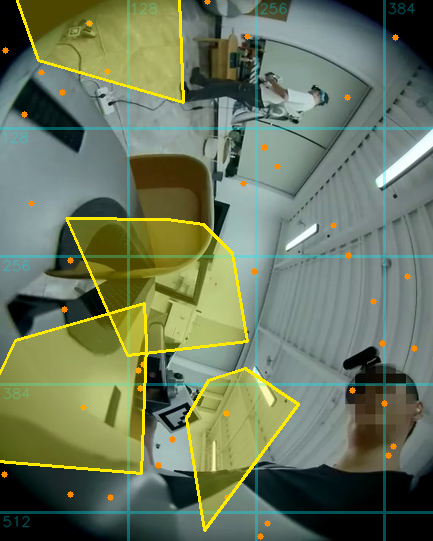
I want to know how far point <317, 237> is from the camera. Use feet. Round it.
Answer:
The distance from the camera to point <317, 237> comes out to 8 ft.
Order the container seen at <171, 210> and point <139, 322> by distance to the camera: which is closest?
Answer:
Between the container seen at <171, 210> and point <139, 322>, the lens is nearest to point <139, 322>.
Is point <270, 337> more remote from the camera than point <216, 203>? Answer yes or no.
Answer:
yes
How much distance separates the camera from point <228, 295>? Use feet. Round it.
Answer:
From the viewpoint of this photo, point <228, 295> is 12 ft away.
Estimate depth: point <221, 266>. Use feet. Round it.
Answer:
The distance from the camera to point <221, 266> comes out to 13 ft.
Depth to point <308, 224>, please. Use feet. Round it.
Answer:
The depth of point <308, 224> is 9 ft.
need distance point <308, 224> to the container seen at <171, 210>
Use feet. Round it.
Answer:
In the real scene, point <308, 224> and the container seen at <171, 210> are separated by 13 ft, point to point.
